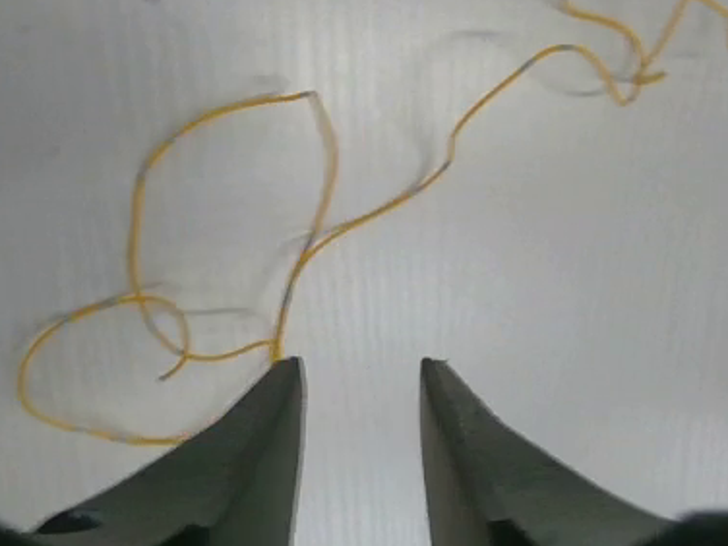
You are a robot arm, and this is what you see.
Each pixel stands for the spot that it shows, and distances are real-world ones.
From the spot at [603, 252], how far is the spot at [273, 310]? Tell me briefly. 11.7 cm
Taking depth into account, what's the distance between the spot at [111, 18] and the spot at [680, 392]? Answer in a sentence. It's about 24.3 cm.
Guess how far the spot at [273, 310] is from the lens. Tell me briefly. 24.2 cm from the camera.
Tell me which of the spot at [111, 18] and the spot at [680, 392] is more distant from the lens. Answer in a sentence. The spot at [680, 392] is the more distant one.
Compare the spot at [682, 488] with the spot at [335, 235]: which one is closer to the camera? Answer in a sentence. It's the spot at [335, 235].
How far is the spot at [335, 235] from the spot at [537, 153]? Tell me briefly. Just about 7.1 cm.
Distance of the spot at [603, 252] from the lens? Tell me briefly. 26.7 cm, roughly.
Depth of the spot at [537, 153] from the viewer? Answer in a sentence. The depth is 24.9 cm.
